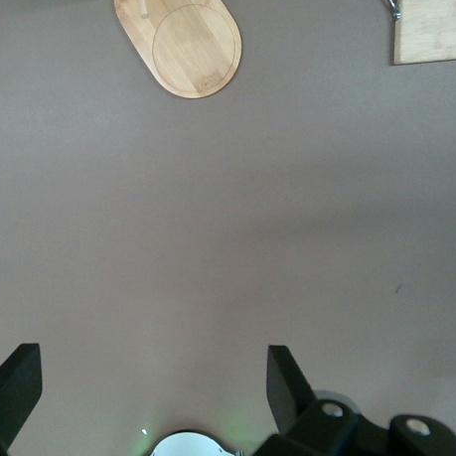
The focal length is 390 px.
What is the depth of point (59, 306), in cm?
67.2
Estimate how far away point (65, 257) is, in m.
0.651
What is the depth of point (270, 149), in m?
0.594
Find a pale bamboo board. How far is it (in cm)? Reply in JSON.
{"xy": [187, 38], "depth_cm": 55.6}
